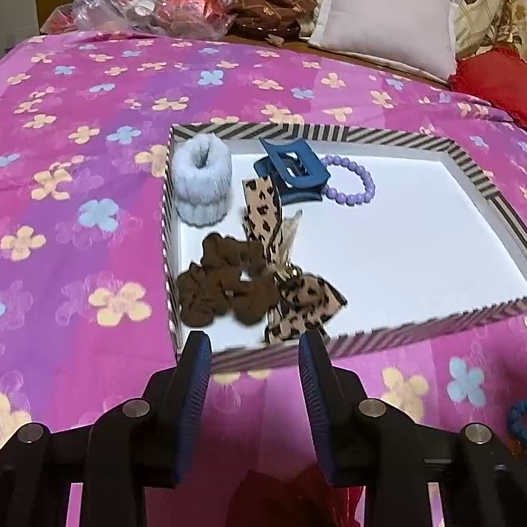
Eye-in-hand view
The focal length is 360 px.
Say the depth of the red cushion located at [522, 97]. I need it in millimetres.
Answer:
601
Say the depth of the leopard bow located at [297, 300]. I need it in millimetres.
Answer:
200
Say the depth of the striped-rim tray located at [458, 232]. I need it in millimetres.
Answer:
315
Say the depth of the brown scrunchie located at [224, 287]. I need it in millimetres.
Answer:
202
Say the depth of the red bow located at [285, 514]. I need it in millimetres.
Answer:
146
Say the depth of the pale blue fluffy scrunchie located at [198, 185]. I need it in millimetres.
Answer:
246
